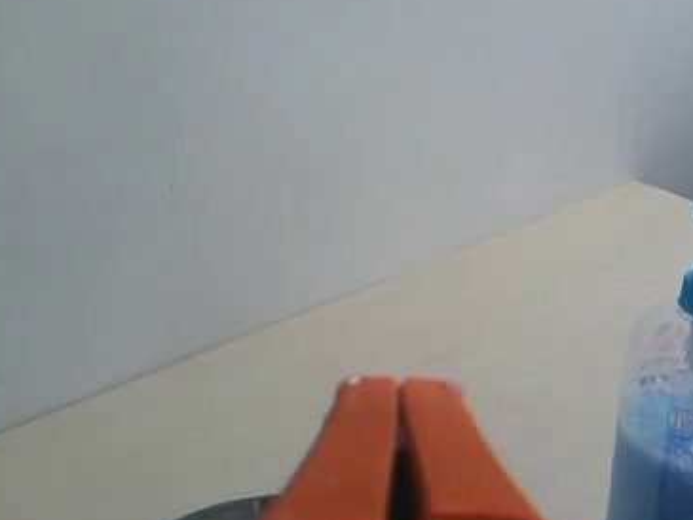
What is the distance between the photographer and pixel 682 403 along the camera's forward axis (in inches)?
20.28

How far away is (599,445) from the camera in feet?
2.33

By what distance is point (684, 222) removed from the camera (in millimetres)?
1046

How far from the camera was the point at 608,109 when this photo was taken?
1.08 meters

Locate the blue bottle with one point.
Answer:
(688, 443)

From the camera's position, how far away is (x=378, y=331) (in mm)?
864

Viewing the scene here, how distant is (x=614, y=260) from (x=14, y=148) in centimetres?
60.0

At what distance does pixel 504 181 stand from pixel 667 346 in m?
0.50

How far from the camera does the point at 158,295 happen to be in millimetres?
791

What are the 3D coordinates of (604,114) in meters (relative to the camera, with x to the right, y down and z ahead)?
(0.306, -0.172, 1.085)

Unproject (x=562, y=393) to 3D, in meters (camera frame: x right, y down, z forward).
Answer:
(0.178, 0.110, 0.770)

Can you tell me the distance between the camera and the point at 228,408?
30.22 inches

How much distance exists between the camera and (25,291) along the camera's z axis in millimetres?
714

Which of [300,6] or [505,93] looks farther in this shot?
[505,93]

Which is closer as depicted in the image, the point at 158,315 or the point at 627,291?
the point at 158,315

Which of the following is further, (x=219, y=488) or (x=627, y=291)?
(x=627, y=291)

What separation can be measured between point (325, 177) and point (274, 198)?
0.06 m

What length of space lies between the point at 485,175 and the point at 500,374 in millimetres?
273
